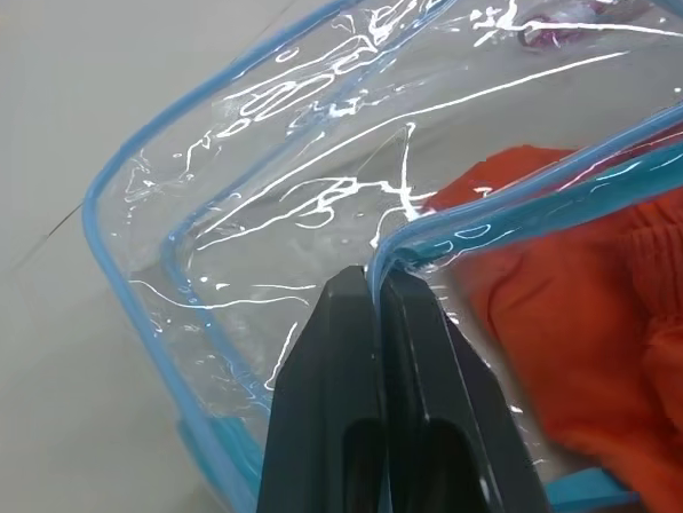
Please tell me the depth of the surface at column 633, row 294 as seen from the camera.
About 0.136 metres from the camera.
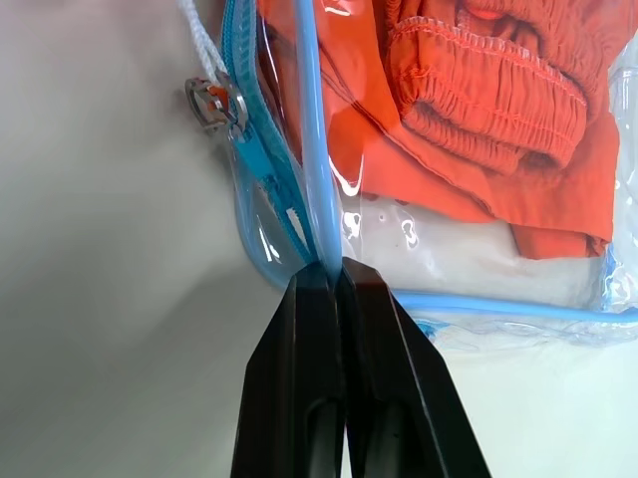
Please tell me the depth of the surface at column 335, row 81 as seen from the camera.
About 0.099 metres from the camera.
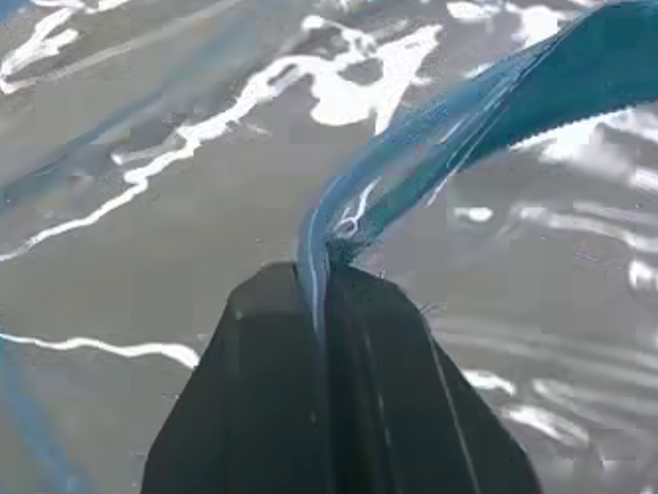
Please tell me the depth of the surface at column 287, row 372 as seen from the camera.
About 0.069 metres from the camera.
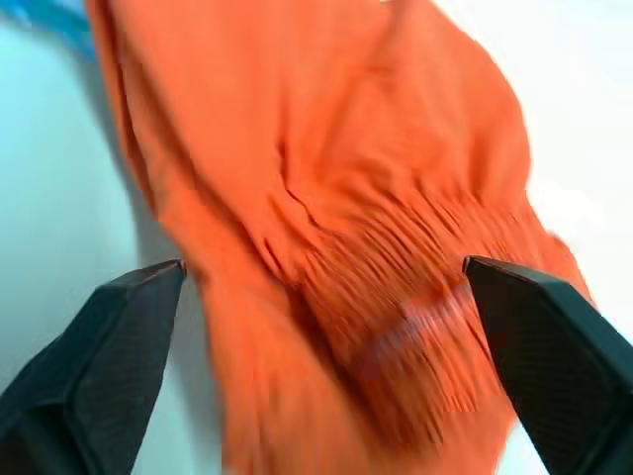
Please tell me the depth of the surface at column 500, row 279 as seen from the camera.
About 0.087 metres from the camera.
